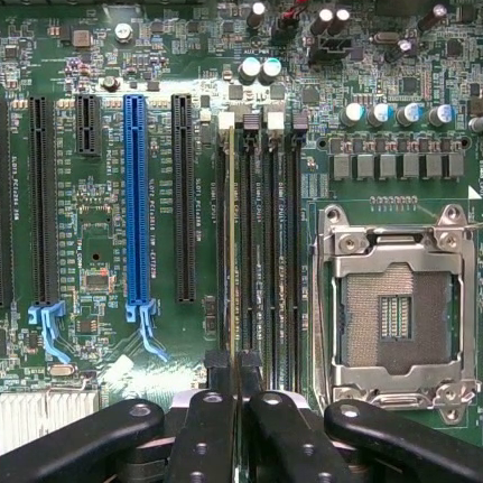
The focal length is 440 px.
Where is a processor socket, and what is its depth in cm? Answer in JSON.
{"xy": [392, 286], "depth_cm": 20.1}
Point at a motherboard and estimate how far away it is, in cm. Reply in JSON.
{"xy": [191, 180], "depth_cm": 19.8}
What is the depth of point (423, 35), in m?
0.20
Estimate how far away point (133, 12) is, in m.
0.20
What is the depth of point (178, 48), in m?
0.20
